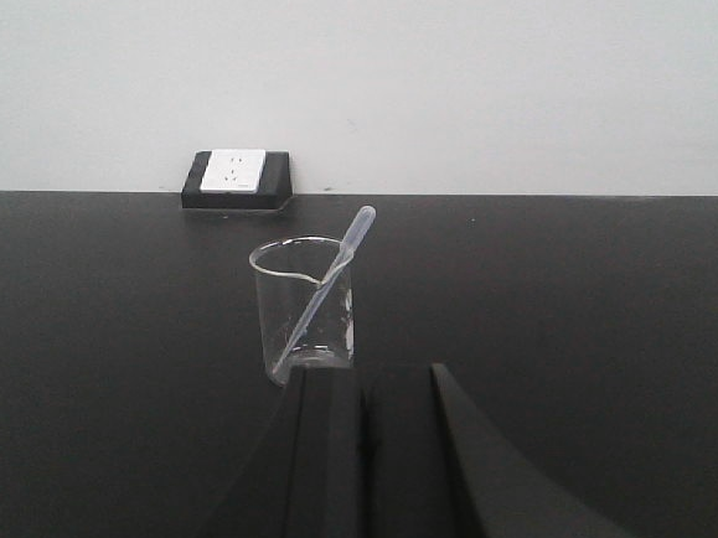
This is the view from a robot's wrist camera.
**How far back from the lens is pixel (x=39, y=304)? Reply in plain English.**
Depth: 0.609 m.

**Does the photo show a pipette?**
yes

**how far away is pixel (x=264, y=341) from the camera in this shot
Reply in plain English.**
Around 0.448 m.

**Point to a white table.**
I can't spot any white table.

